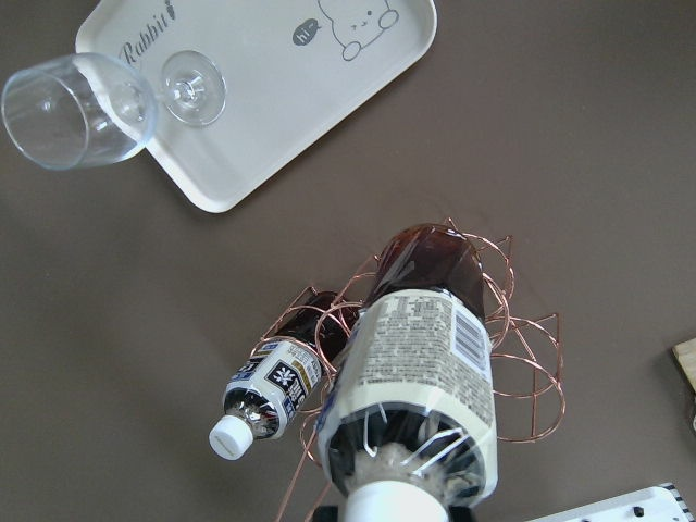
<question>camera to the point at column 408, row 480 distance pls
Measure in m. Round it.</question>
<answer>0.15 meters</answer>
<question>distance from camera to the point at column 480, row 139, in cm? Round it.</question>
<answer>46 centimeters</answer>
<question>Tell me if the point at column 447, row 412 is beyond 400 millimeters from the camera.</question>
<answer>No</answer>
